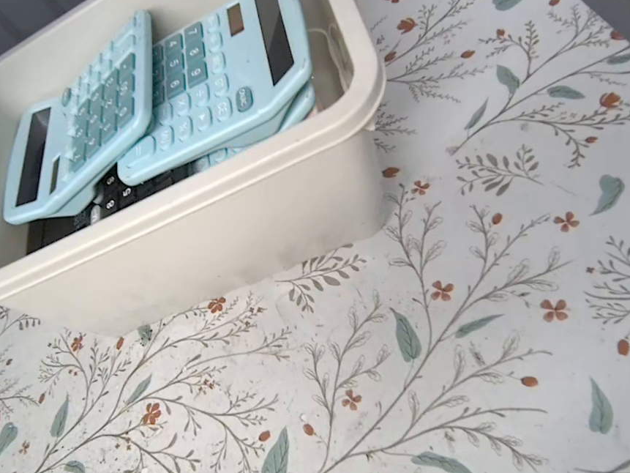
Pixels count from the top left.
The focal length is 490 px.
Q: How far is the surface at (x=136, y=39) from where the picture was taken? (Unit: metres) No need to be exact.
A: Approx. 0.34 m.
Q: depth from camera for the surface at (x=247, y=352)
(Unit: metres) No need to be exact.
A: Approx. 0.36 m.
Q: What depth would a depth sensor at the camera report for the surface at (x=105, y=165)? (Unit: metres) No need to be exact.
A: Approx. 0.31 m.
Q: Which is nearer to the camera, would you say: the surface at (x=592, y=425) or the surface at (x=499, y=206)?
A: The surface at (x=592, y=425).
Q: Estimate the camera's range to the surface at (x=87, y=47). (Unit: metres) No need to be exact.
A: Approx. 0.38 m.
